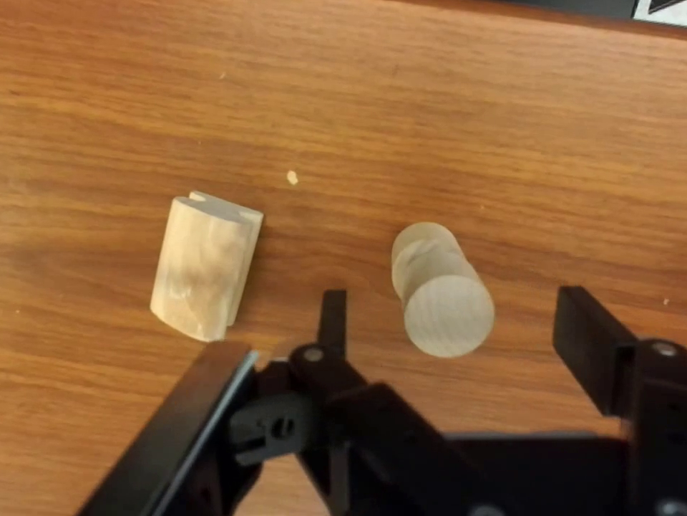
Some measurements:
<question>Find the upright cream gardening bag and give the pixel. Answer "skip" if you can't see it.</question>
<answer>skip</answer>
<question>Find the distance between the surface at (54, 74) and the camera. Give it in mm. Leave out the unit.</question>
<answer>222</answer>
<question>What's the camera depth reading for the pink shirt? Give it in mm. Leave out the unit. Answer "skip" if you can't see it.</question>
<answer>skip</answer>
<question>Verify: the circular block has smaller depth from the camera than the surface at (260, 114). Yes or no? Answer "skip" if you can't see it.</question>
<answer>yes</answer>
<question>Which is closer: the surface at (415, 262), the surface at (333, 188)?</question>
<answer>surface at (415, 262)</answer>
